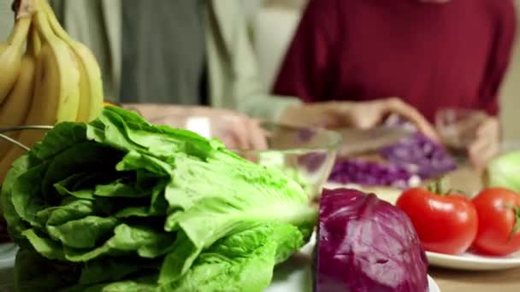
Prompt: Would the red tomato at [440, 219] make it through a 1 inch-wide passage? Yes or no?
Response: No.

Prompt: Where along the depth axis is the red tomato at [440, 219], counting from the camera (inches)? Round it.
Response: 33

